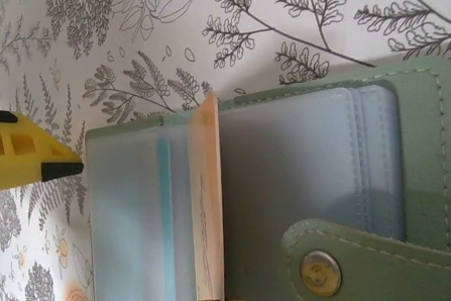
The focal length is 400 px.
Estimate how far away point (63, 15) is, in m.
0.22
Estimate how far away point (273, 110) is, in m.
0.11
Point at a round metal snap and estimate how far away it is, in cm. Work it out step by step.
Position in the image: (321, 275)
Endpoints: (307, 253), (333, 293)
Size in pixels = √((333 - 307)² + (293 - 253)²) = 48 px
Real size ≈ 1.0 cm
Distance from the camera = focal length · real size / size in pixels = 400 · 1.0 / 48 = 8.3 cm
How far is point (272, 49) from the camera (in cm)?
11.6
